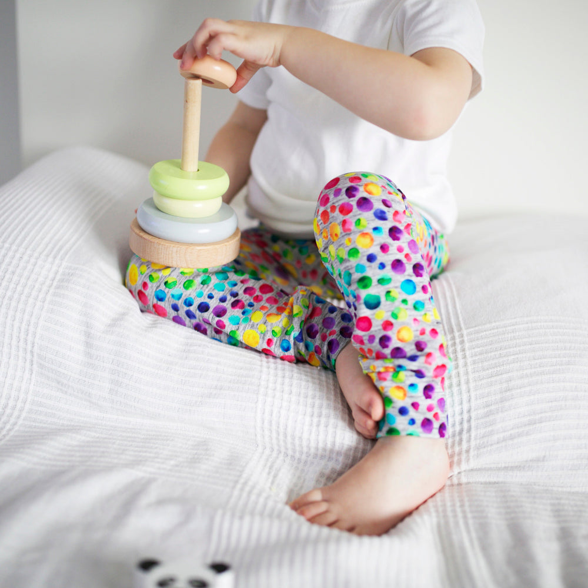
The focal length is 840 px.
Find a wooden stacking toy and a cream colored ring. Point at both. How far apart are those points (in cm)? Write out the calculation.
Wooden stacking toy: at (189, 191), depth ≈ 75.1 cm
Cream colored ring: at (187, 206), depth ≈ 75.9 cm
Offset in the image plane ≈ 1.3 cm
Depth offset = 75.9 - 75.1 = 0.8 cm
Straight-line distance = sqrt(offset in the image plane^2 + depth offset^2) = sqrt(1.3^2 + 0.8^2) = 1.5 cm
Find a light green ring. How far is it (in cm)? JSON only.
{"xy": [188, 180], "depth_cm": 75.0}
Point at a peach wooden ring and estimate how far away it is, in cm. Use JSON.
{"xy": [211, 72], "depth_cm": 71.3}
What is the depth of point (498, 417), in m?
0.70
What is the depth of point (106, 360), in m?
0.72
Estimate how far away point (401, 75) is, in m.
0.72
